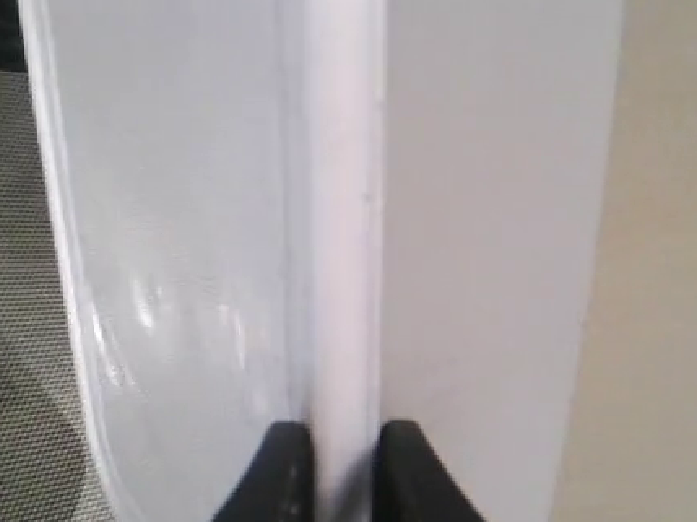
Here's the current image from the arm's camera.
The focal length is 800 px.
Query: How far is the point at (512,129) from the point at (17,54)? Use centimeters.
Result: around 22.1 cm
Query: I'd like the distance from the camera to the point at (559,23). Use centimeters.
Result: around 25.5 cm
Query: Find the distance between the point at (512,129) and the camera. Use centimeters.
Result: around 25.8 cm
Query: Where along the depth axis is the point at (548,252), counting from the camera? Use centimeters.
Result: around 26.7 cm
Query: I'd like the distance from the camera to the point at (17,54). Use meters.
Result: around 0.349 m
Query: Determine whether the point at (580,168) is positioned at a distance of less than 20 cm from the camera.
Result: no
